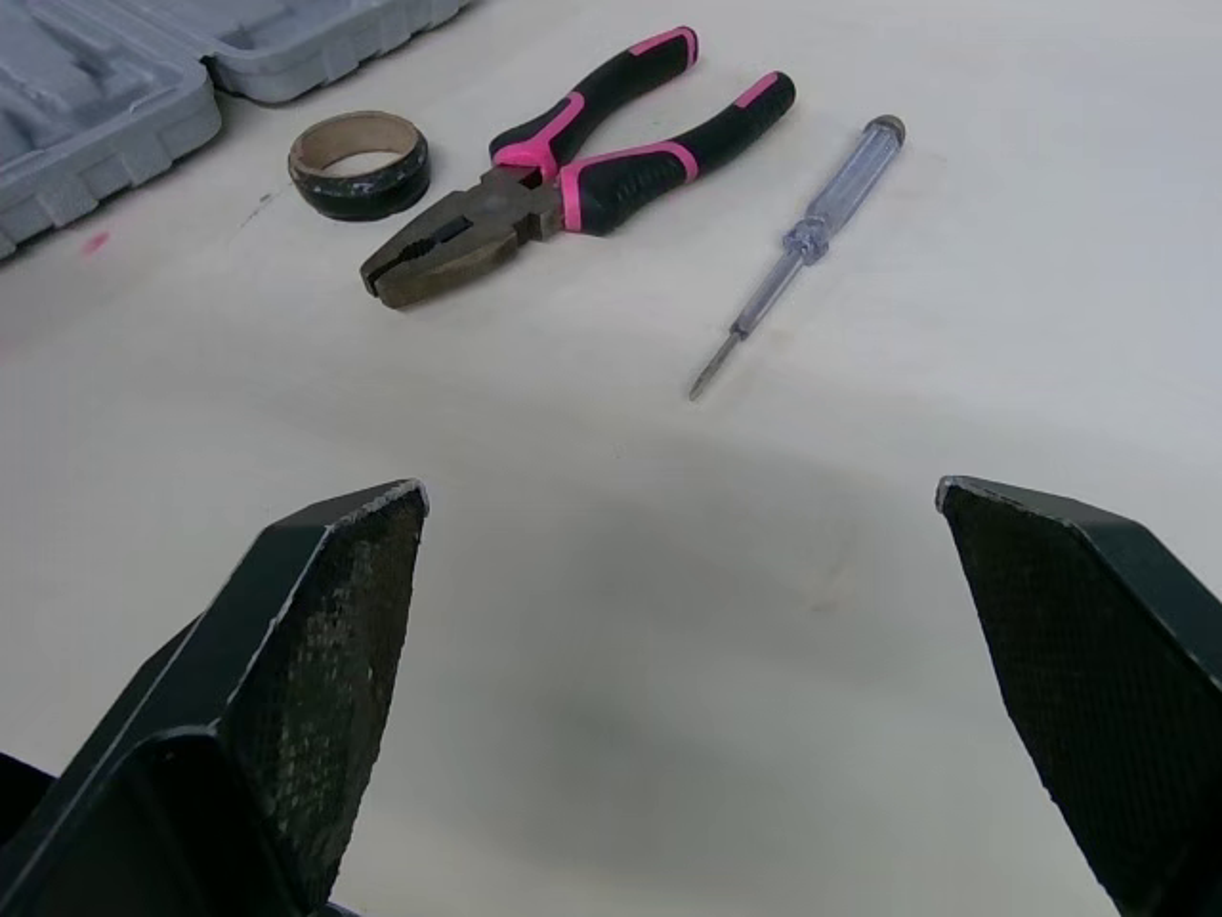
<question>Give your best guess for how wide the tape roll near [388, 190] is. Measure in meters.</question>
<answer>approximately 0.04 meters</answer>
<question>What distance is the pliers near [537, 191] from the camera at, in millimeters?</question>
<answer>approximately 213 millimeters</answer>
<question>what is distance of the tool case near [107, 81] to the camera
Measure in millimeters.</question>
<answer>approximately 242 millimeters</answer>
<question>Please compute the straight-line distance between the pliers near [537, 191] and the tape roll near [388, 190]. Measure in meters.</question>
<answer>approximately 0.05 meters</answer>
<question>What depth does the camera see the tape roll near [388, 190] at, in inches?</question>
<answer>approximately 9 inches</answer>
